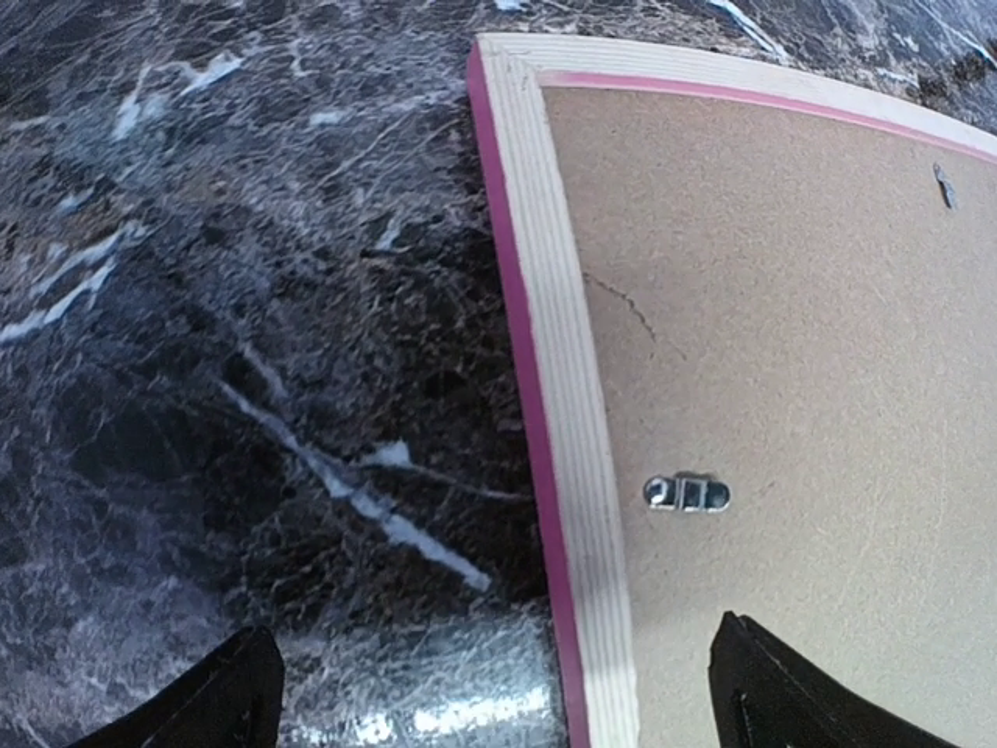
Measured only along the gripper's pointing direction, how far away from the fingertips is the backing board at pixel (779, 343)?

Estimated 2.9 inches.

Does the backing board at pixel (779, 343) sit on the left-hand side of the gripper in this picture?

no

